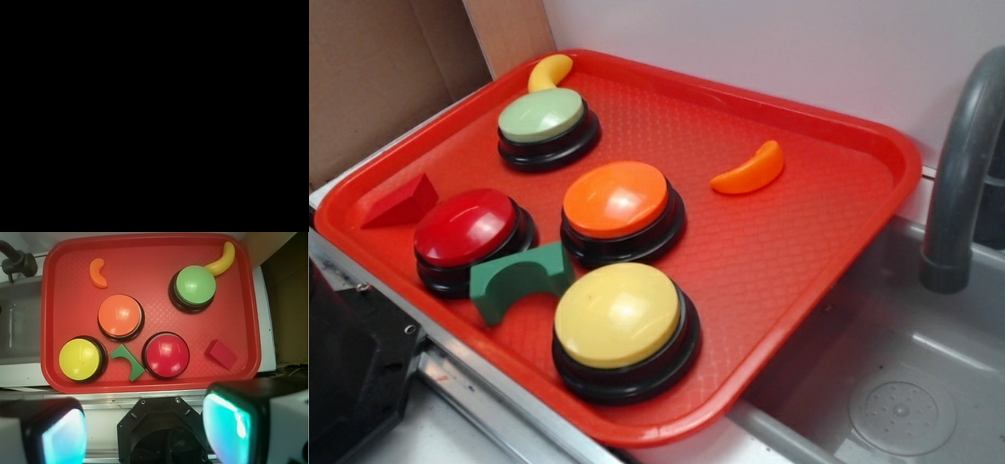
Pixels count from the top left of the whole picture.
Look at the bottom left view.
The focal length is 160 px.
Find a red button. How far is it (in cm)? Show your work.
Pixel: (167, 354)
Edge pixels: (142, 355), (189, 355)
Apparent size = 189 - 142 = 47 px
True size ~ 8.1 cm
Distance from the camera = focal length * true size / apparent size = 160 * 8.1 / 47 = 27.6 cm
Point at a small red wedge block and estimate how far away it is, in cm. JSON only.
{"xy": [221, 354], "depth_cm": 29.3}
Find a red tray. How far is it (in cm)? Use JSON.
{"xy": [149, 258], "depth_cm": 31.3}
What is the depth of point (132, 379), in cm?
28.7
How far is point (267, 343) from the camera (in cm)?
31.2
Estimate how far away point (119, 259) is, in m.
0.31
